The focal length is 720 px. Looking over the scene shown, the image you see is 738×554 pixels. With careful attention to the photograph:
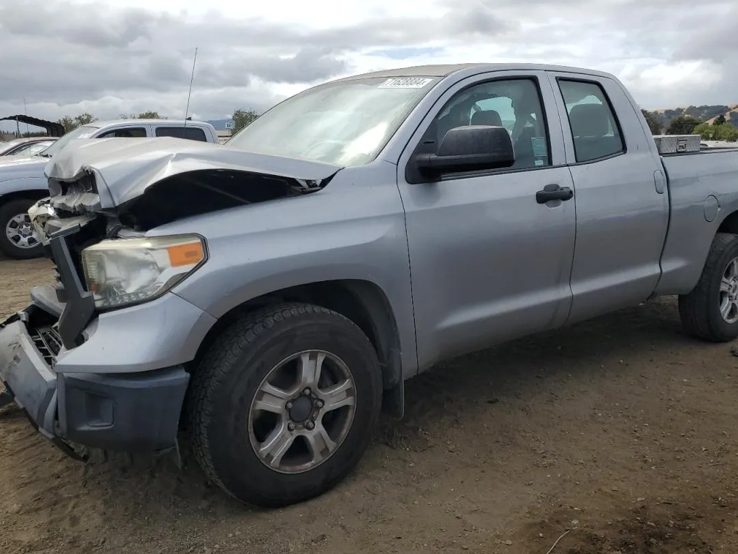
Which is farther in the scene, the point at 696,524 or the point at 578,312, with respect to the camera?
the point at 578,312

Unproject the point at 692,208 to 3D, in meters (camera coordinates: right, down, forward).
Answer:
(2.07, -0.44, 4.55)

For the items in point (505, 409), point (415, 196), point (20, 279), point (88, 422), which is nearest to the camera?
point (88, 422)

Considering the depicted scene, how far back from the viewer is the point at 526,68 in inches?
156

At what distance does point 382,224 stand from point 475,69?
1151 mm

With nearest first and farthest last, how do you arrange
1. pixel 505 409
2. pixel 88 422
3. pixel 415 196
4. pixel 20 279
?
1. pixel 88 422
2. pixel 415 196
3. pixel 505 409
4. pixel 20 279

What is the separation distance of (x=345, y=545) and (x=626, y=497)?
1.25 metres

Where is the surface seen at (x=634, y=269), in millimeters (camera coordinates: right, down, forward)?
(1613, -48, 4315)

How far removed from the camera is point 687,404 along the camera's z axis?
408cm

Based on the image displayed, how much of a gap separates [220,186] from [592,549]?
79.3 inches

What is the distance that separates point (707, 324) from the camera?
4935 mm

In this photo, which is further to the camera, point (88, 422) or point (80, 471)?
point (80, 471)

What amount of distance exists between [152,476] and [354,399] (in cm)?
101

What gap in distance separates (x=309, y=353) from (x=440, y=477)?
2.95ft

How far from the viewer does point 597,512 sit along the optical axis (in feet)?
9.70

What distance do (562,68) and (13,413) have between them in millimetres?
3639

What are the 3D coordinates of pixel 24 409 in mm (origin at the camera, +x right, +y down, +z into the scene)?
(-1367, 525, 2904)

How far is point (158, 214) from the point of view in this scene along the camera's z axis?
2.86 meters

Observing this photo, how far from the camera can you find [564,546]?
2724mm

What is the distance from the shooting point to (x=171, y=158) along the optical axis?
2770mm

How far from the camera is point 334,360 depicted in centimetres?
297

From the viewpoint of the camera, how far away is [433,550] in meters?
2.72
